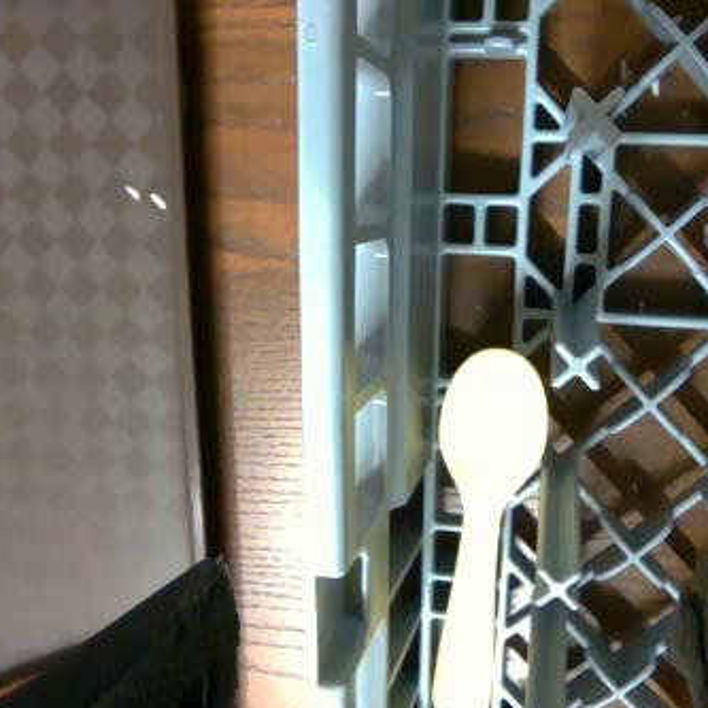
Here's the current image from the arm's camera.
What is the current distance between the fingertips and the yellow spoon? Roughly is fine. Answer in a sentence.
It's 116 millimeters.

